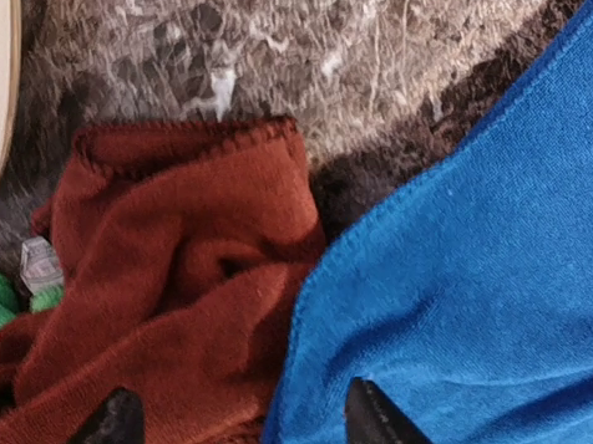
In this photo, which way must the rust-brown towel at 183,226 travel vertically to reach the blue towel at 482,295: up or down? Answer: down
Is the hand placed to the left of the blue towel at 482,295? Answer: yes
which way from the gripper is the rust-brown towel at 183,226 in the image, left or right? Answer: left
